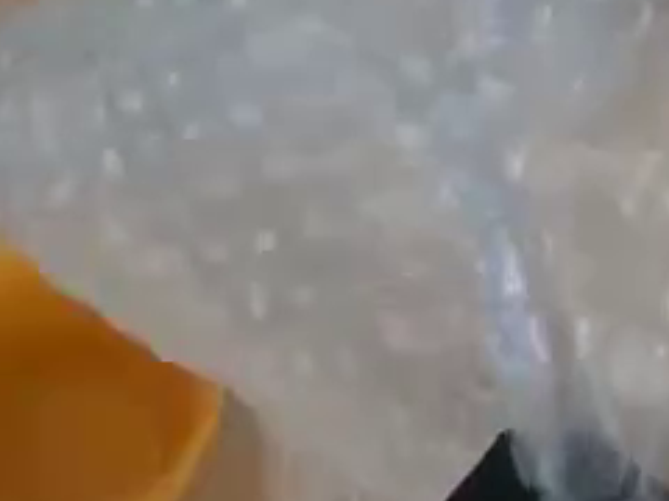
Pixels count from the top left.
the surface at 252,296 behind the bubble wrap seen at 558,466 (depth) ... 130 mm
the surface at 73,324 behind the surface at 182,143 (depth) ... 95 mm
the surface at 98,449 behind the surface at 160,190 (depth) ... 105 mm
3D dist the bubble wrap seen at 558,466 to the surface at 177,460 ... 235 mm
distance the mug seen at 40,410 to the surface at 98,449 ... 24 mm
measured depth of the mug seen at 40,410 ... 330 mm
